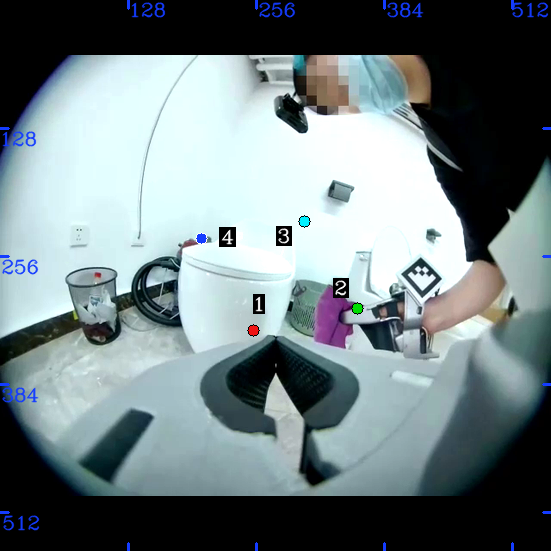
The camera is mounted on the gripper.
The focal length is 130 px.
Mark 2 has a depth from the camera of 212 millimeters.
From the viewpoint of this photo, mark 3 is 960 millimeters away.
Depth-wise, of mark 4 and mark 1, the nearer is mark 1.
